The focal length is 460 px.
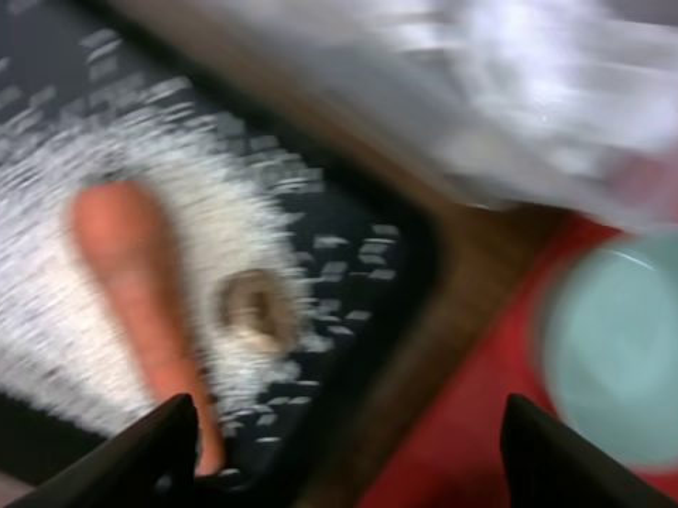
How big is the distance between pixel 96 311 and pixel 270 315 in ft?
0.284

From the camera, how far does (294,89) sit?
22.2 cm

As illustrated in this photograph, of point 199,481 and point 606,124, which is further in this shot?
point 199,481

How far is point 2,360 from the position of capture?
21.7 cm

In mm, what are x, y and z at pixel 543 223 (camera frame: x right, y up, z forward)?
(113, 17, 250)

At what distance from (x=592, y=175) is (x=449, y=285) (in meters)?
0.093

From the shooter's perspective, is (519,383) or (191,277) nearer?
(191,277)

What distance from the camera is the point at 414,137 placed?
0.228 m

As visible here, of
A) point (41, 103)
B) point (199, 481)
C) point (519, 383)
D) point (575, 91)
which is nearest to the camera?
point (575, 91)

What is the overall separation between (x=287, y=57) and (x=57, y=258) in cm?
14.2

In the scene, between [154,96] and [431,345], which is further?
[431,345]

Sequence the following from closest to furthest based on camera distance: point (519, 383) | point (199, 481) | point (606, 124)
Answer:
point (606, 124)
point (199, 481)
point (519, 383)

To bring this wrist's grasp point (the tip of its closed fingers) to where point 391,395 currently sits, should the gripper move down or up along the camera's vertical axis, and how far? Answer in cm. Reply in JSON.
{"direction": "down", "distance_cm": 4.3}

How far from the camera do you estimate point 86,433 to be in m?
0.226

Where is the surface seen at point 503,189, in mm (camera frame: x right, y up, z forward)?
(80, 31, 220)

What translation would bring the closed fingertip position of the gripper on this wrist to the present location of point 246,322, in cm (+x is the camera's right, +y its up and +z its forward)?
(-4.1, 0.5, 9.9)

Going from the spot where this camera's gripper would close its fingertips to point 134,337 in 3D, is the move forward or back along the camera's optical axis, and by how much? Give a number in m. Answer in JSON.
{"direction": "forward", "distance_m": 0.103}

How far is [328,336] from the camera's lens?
23.8cm

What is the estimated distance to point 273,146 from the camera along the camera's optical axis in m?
0.222

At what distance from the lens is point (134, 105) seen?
8.33 inches

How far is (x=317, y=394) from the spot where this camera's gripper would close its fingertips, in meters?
0.151

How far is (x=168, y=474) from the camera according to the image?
0.269ft

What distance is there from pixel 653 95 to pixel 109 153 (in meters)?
0.220

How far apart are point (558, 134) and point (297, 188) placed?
4.71 inches

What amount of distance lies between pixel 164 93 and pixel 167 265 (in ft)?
0.265

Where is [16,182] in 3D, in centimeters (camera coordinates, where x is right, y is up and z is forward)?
(-14.5, 3.2, 20.9)

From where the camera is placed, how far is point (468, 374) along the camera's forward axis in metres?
0.253
